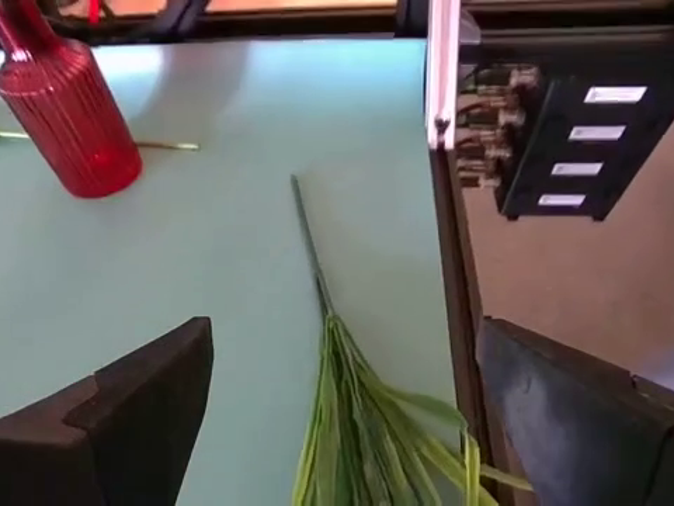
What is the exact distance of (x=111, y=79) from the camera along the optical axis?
0.384 m

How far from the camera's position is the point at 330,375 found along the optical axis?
0.223 metres

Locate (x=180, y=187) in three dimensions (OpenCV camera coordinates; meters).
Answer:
(-0.110, -0.046, 0.312)

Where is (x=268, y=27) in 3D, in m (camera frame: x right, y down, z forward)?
(-0.064, -0.211, 0.423)

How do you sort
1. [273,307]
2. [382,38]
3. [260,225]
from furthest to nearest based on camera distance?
1. [382,38]
2. [260,225]
3. [273,307]

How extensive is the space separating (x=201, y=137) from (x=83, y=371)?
7.48 inches

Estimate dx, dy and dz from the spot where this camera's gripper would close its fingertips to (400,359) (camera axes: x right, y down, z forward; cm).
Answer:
(3.0, 3.4, 12.6)

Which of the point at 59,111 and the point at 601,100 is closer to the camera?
the point at 59,111

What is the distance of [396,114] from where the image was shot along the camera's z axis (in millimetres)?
353

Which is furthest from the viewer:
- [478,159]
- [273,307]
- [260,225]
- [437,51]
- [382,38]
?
[478,159]

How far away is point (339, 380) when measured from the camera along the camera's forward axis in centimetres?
22.2

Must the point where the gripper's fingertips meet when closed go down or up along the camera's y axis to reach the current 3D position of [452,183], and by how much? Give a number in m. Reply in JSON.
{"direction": "up", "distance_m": 0.067}

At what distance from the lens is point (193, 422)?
0.090 m

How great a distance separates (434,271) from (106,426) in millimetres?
228

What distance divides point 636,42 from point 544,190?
0.510 feet

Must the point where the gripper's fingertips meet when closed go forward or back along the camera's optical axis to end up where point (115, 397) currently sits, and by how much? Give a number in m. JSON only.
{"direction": "back", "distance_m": 0.045}

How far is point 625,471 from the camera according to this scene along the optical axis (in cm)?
6.7

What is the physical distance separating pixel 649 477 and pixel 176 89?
396 millimetres

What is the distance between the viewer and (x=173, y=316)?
0.252 metres

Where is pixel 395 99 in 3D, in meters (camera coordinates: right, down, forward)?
(0.045, -0.121, 0.364)

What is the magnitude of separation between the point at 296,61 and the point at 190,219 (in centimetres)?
17.8

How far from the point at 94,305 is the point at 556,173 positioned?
44.1 cm

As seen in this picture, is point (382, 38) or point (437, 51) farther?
point (382, 38)

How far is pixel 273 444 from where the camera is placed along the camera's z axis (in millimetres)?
210

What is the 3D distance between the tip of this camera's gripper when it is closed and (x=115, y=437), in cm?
6.0

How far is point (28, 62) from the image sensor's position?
0.243 metres
